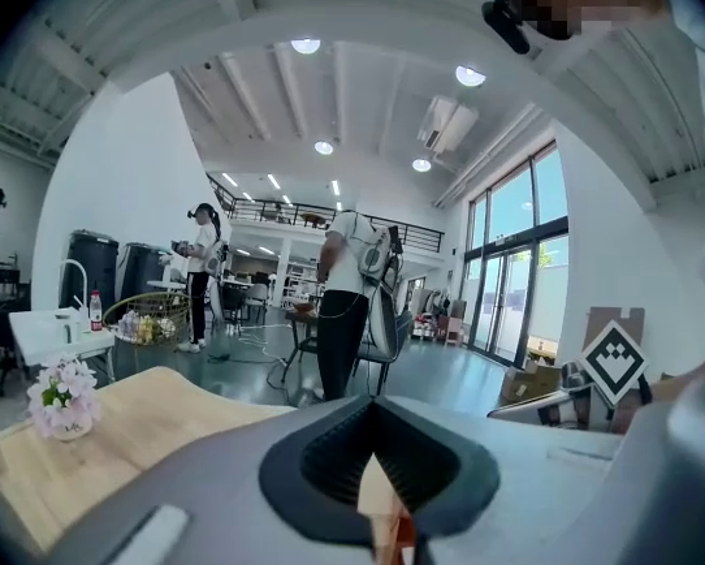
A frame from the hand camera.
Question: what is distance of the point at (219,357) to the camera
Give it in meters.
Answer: 1.747 m

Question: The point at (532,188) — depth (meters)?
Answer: 2.825 m

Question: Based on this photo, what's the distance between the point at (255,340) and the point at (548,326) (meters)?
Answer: 4.522 m

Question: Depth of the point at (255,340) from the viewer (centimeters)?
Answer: 255.6 cm

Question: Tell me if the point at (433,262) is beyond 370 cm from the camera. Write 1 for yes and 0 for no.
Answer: 1

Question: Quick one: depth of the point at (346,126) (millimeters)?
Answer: 5234 mm

